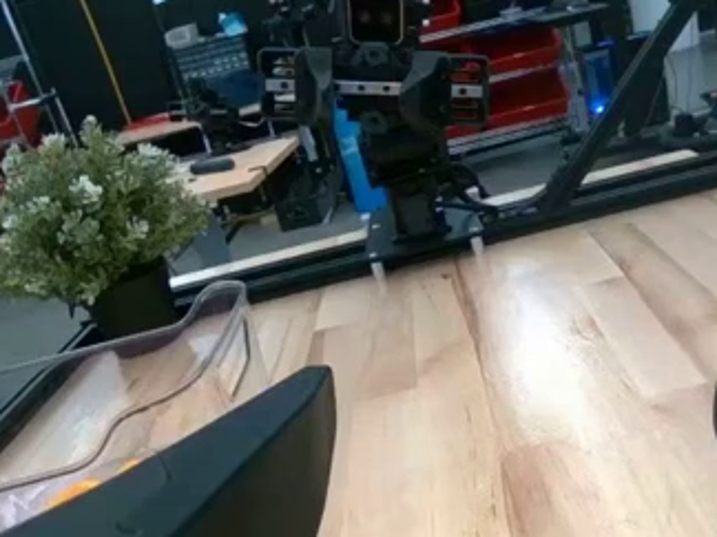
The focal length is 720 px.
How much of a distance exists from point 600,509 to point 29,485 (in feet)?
1.339

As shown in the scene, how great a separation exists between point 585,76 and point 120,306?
10.389 feet

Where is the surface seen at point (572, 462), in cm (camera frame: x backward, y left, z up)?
(-38.4, -11.9, -10.8)

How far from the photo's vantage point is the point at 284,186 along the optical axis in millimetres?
2505

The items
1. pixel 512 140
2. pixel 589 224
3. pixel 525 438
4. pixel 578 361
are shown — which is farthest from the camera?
pixel 512 140

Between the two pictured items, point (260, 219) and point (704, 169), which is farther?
point (260, 219)

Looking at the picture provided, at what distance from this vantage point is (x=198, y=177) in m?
2.264

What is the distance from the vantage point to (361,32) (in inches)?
22.97

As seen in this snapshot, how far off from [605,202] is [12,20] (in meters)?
4.018

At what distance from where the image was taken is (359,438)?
0.475 m

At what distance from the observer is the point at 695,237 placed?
24.36 inches

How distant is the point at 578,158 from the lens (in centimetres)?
74.2

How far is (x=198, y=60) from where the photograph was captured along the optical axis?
370.7cm

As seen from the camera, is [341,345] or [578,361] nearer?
[578,361]

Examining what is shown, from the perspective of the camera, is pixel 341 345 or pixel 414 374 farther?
pixel 341 345

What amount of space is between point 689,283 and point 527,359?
0.153 m

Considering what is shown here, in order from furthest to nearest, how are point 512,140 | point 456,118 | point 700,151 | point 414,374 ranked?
point 512,140 > point 700,151 > point 456,118 > point 414,374

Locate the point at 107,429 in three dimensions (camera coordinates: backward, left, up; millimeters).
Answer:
(-599, 195, -128)

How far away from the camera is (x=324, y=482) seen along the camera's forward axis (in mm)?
102

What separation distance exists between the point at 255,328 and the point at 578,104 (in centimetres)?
308.0

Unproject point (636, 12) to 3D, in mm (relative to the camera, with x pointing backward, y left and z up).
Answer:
(-3430, -1387, 1288)

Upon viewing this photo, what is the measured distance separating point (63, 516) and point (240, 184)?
199.0 cm

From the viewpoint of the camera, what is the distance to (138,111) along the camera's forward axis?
4.130 meters
